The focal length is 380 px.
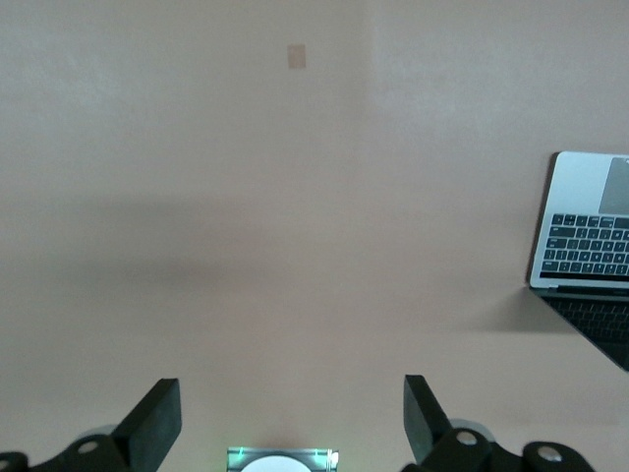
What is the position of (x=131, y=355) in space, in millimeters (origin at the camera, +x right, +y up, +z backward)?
(-302, -187, -614)

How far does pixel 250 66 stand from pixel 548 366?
675 mm

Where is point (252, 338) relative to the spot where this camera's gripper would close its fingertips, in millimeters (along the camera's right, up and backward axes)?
(-95, -96, -449)

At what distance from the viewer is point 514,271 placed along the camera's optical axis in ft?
1.962

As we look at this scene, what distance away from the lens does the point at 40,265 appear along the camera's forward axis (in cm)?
57.1

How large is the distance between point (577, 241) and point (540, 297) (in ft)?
0.337

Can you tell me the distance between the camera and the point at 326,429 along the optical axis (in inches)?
26.10

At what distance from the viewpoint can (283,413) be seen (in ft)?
2.138

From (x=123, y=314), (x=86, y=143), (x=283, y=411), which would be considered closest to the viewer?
(x=86, y=143)

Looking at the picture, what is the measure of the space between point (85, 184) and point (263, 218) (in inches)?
10.23

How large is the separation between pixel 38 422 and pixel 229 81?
645 mm

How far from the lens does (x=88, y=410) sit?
638 mm

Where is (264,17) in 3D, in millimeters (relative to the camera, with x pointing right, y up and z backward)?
(-69, 291, -494)

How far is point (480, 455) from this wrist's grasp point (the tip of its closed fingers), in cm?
8.6

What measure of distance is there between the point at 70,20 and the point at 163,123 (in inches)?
6.53

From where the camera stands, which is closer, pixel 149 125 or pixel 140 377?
pixel 149 125

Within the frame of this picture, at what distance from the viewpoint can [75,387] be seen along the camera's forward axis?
0.626 m

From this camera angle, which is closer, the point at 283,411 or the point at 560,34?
the point at 560,34

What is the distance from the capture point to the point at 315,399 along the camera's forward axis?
64.6 cm

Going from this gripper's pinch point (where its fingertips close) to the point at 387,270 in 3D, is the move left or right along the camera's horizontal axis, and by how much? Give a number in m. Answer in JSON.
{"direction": "right", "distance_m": 0.119}

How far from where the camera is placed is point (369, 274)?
59.1cm

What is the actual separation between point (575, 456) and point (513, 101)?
545mm

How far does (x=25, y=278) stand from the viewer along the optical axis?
575mm

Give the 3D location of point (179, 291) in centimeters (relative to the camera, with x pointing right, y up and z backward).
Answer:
(-21.4, -7.9, -58.8)

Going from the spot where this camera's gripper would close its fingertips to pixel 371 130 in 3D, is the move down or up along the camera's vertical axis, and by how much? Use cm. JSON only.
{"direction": "up", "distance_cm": 21.7}

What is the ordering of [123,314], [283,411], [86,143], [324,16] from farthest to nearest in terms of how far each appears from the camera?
[283,411]
[123,314]
[86,143]
[324,16]
